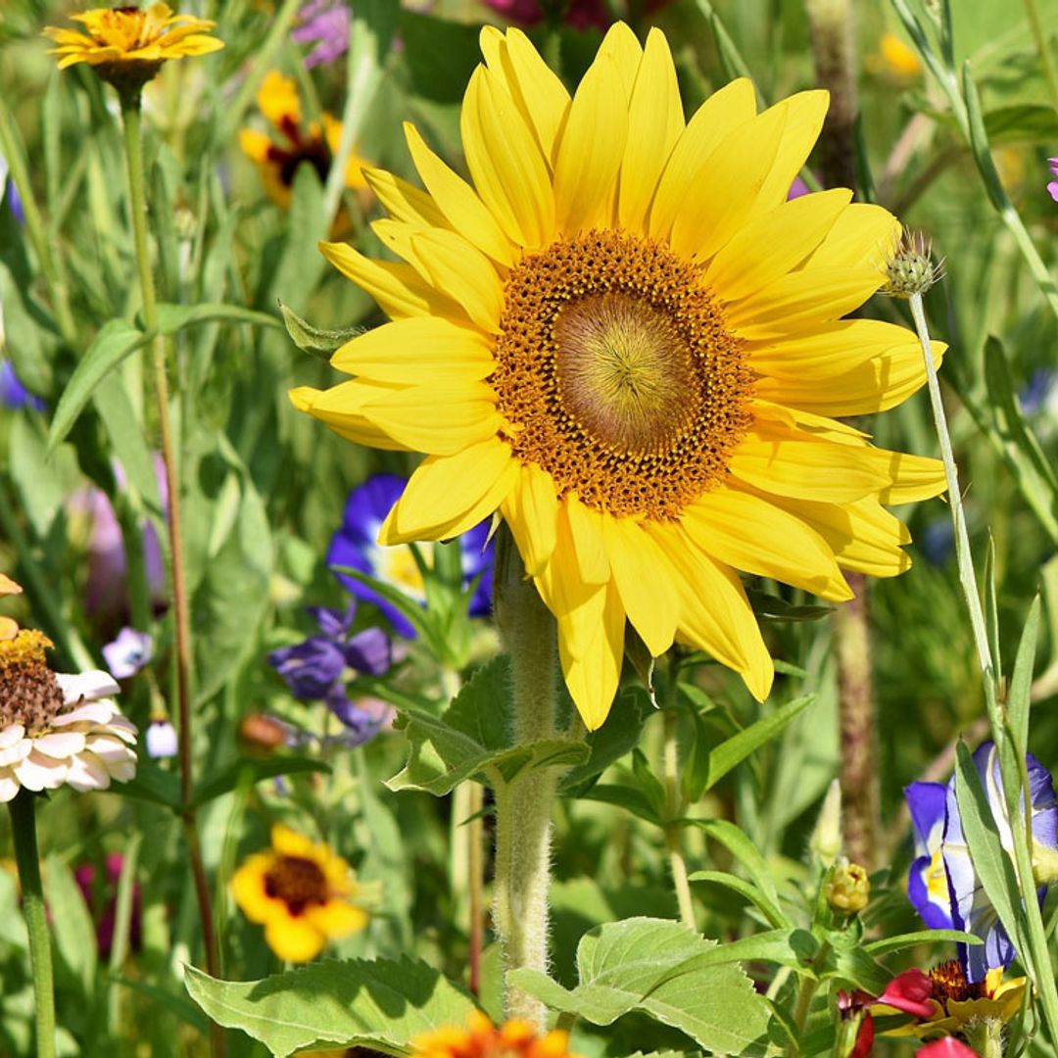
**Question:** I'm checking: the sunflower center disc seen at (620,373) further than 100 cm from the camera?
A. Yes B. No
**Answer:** B.

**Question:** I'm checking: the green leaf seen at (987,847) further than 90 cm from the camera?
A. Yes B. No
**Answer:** B.

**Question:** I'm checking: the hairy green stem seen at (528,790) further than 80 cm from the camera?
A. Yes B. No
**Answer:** B.

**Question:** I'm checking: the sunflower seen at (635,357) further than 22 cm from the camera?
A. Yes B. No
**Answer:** A.

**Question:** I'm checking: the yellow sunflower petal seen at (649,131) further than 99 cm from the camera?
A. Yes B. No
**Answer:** B.

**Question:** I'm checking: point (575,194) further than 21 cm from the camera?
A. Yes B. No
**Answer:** A.

